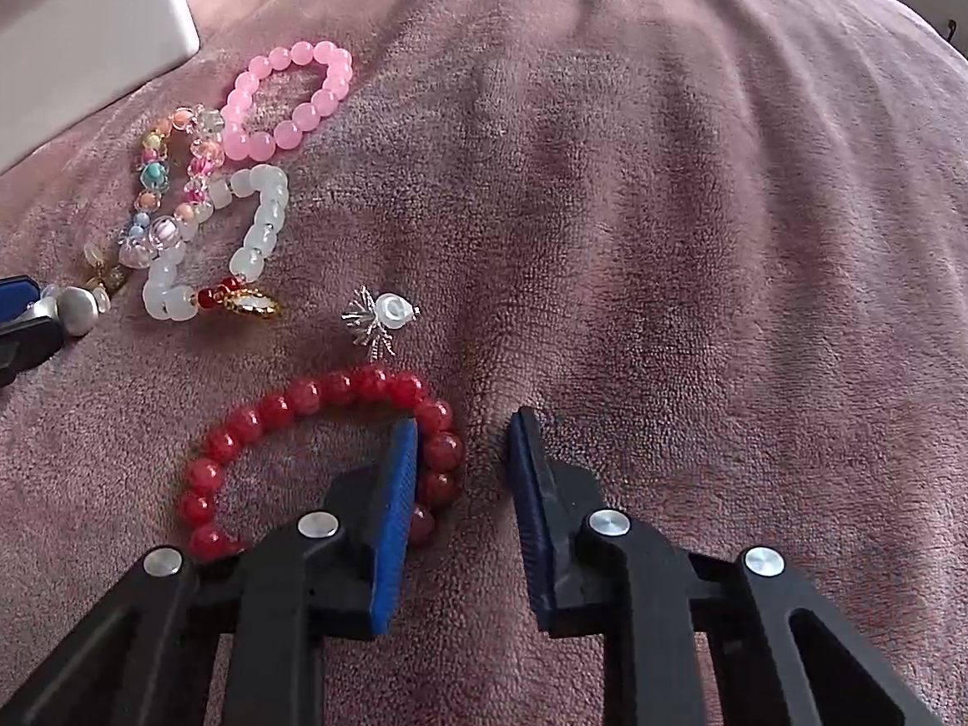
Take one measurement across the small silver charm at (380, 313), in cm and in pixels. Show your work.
True span ~ 1.7 cm
Edges: (361, 346), (393, 293)
Apparent span = sqrt((393 - 361)**2 + (346 - 293)**2) = 62 px
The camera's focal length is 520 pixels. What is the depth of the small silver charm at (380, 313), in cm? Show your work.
Distance = focal length * true span / apparent span = 520 * 1.7 / 62 = 14.3 cm
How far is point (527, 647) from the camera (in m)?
0.090
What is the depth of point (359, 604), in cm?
6.4
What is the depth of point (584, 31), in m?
0.208
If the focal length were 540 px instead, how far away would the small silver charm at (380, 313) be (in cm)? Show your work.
Distance = focal length * true span / apparent span = 540 * 1.7 / 62 = 14.8 cm
